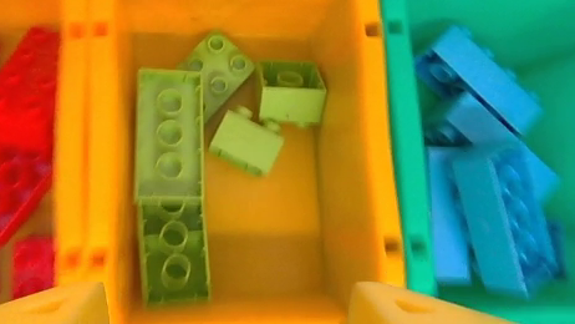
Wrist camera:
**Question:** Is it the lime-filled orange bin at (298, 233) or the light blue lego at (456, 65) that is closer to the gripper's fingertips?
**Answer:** the lime-filled orange bin

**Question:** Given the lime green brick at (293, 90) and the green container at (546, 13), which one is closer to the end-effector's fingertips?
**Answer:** the lime green brick

